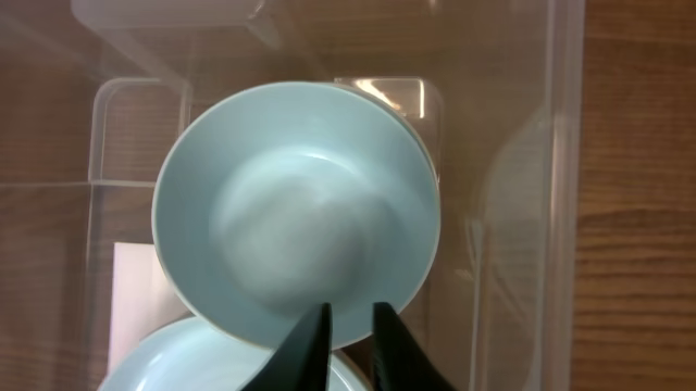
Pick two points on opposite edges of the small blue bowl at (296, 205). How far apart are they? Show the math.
Real size ≈ 12.7 cm
Edges: (152, 212), (439, 217)
Size in pixels = √((439 − 152)² + (217 − 212)²) = 287 px
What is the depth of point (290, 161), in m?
0.184
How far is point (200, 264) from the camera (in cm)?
17.1
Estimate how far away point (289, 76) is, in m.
0.238
